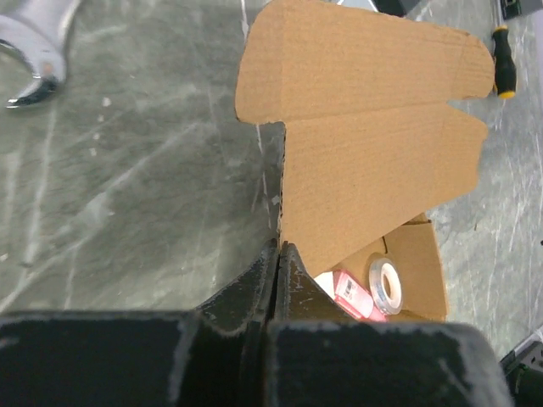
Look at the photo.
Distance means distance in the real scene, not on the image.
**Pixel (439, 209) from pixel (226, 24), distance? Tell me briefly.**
Close to 293 millimetres.

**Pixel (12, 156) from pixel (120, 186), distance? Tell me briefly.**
Close to 52 millimetres.

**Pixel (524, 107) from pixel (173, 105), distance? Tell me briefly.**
Close to 577 millimetres.

